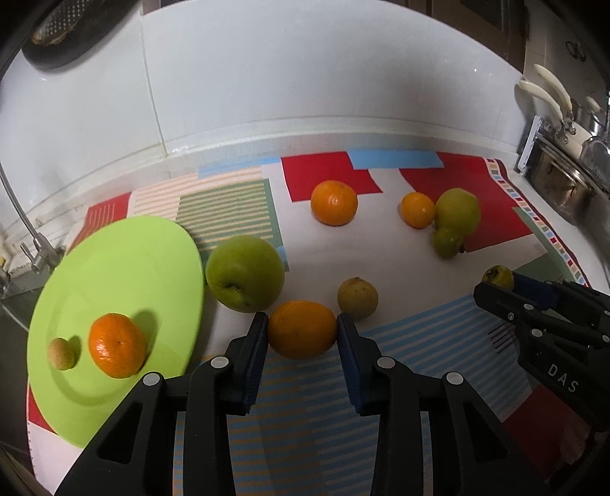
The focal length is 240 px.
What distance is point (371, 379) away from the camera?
7.1 centimetres

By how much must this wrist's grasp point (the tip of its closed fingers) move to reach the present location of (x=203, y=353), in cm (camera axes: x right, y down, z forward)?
(-6.3, 2.5, 0.1)

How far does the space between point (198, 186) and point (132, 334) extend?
194 mm

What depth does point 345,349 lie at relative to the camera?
0.095 metres

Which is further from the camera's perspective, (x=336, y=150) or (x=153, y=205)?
(x=336, y=150)

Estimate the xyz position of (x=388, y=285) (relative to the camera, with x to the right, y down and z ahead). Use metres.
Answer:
(0.064, 0.020, 0.166)

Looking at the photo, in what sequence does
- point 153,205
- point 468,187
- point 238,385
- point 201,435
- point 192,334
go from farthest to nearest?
point 468,187 > point 153,205 > point 192,334 > point 238,385 > point 201,435

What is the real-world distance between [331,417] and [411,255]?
0.467 feet

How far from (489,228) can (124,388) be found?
0.376 meters

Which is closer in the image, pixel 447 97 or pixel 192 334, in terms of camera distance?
pixel 192 334

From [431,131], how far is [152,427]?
0.435 meters

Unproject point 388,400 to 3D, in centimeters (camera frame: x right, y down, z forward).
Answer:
(2.7, 4.4, 6.0)

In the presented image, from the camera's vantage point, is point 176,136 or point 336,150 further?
point 336,150

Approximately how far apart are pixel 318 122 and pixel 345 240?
0.178 meters

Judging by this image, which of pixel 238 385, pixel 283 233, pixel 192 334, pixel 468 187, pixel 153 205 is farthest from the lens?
pixel 468 187

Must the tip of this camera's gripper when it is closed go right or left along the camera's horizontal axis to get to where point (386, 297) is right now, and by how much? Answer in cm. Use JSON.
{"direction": "right", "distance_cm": 6.1}

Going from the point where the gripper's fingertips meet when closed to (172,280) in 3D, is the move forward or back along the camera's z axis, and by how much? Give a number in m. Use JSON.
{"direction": "forward", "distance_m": 0.022}

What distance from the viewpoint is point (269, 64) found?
0.198 metres

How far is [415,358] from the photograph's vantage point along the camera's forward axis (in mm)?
128

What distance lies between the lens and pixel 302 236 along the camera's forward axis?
7.90 inches

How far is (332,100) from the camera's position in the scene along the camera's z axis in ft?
0.819

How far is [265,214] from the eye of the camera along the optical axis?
220mm

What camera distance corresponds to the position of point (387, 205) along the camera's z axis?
0.763ft

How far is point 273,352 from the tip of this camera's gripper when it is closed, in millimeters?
28

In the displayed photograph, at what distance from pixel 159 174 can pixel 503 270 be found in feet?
1.231

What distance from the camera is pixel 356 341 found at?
92mm

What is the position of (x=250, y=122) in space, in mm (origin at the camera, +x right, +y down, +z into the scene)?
(-65, -170, 252)
